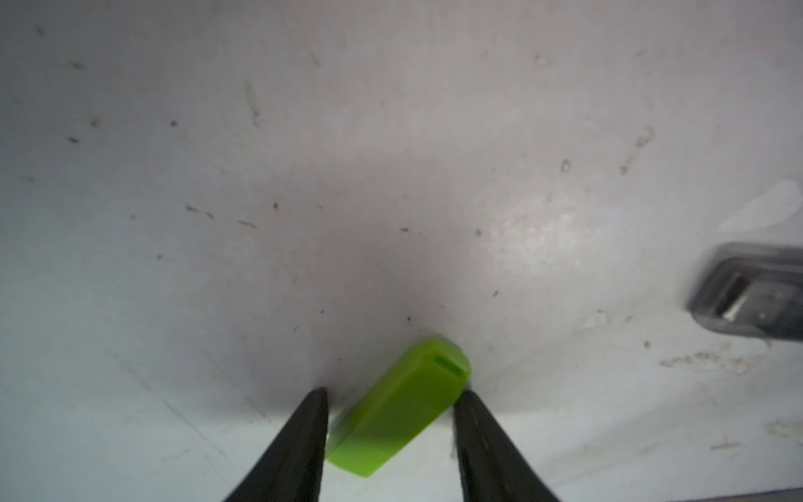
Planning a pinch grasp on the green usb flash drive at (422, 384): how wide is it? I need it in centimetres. 2.0 centimetres.
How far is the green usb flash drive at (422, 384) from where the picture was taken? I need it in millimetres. 82 millimetres.
